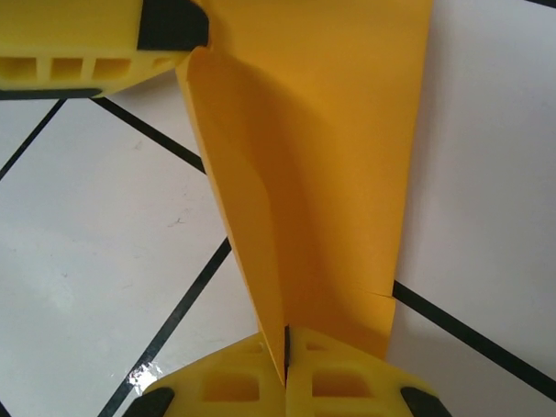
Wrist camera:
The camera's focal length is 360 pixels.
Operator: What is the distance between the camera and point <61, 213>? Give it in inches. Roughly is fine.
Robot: About 5 inches.
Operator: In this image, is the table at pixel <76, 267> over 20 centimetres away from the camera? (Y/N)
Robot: N
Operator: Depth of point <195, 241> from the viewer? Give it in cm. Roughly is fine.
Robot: Close to 11 centimetres.
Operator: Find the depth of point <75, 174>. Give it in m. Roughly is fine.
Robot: Point <75, 174> sits about 0.14 metres away.
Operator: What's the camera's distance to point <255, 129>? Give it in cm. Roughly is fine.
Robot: Estimated at 11 centimetres.
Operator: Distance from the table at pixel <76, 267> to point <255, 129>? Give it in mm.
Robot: The distance is about 77 millimetres.
